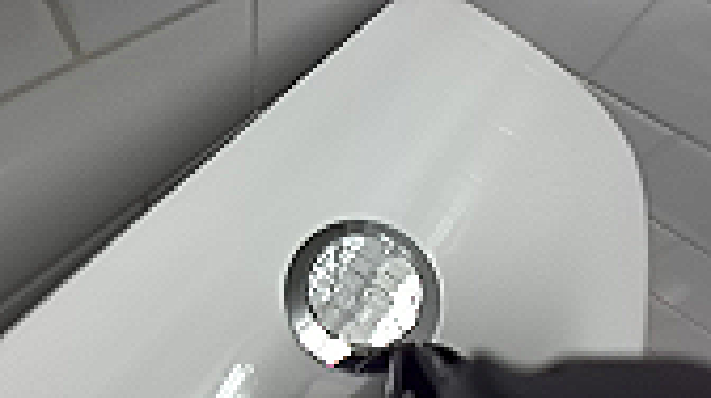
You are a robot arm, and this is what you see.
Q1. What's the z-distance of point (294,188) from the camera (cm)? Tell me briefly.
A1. Looking through the camera, point (294,188) is about 23 centimetres away.

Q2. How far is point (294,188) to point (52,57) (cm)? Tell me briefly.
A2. distance from point (294,188) to point (52,57) is roughly 13 centimetres

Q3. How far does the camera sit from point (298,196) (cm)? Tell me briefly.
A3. From the lens, point (298,196) is about 23 centimetres away.

